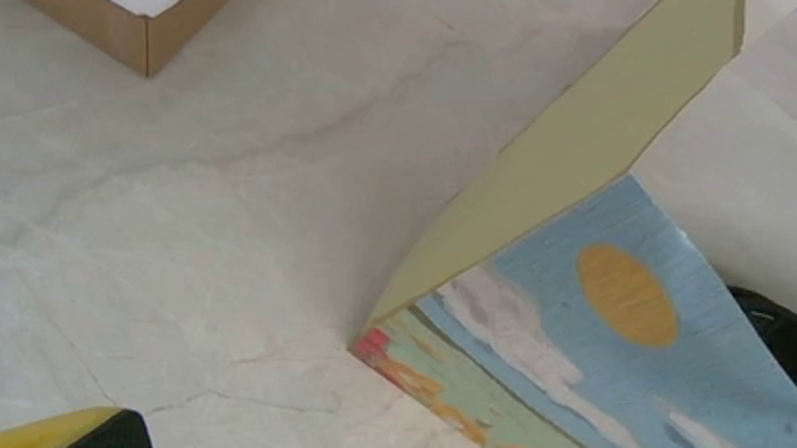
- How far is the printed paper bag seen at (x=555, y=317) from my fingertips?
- Roughly 4.5 in.
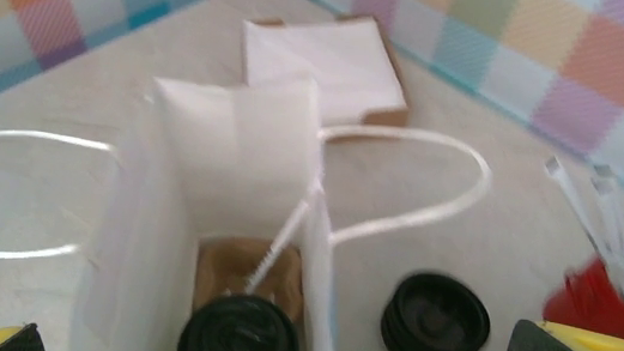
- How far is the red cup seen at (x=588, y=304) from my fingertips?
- Roughly 17.0 in.
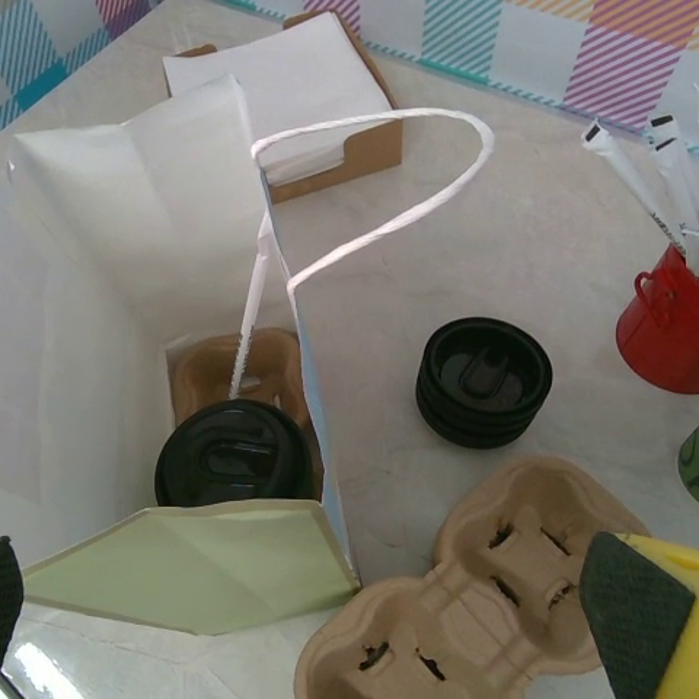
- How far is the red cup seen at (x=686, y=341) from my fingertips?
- Roughly 15.9 in.
